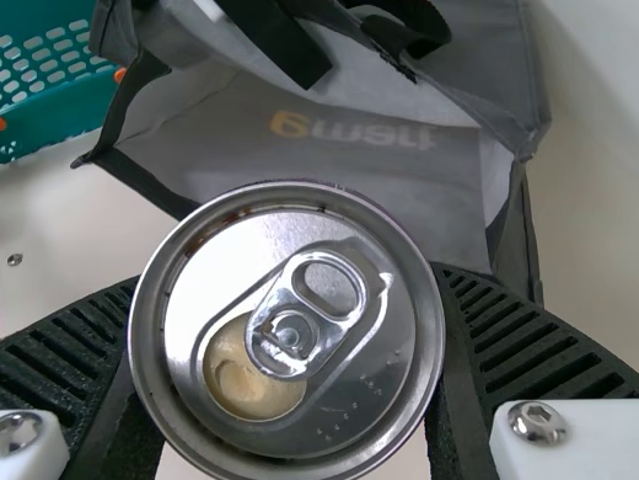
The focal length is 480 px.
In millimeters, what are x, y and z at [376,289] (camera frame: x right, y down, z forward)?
(10, 9, 87)

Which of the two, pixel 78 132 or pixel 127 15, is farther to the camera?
pixel 78 132

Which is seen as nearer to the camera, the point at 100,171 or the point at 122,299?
the point at 122,299

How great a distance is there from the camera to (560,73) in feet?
1.574

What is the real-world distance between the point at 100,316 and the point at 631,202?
0.467 meters

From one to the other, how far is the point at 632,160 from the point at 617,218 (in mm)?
61

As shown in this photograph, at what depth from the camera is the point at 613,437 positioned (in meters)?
0.060

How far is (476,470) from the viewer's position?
0.210 feet

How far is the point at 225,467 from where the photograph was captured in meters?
0.084

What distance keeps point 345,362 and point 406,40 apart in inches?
8.99

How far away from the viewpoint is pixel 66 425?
2.98 inches

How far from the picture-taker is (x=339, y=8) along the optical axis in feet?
0.887

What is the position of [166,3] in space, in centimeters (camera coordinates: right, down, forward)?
(-8.5, -13.2, 27.2)

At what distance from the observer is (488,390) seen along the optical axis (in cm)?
7.8

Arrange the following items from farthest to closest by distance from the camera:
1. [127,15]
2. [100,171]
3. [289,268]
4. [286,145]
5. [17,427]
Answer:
[100,171] → [286,145] → [127,15] → [289,268] → [17,427]

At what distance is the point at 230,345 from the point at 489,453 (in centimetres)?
4.6

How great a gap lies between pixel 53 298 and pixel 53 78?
0.420 m

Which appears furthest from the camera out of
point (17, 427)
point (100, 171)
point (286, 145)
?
point (100, 171)

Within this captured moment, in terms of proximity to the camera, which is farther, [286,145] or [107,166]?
[286,145]

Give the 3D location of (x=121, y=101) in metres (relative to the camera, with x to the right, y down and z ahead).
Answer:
(-0.106, -0.074, 0.262)

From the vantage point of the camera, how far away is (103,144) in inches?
10.64

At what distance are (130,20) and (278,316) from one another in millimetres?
241

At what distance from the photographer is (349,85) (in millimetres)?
299
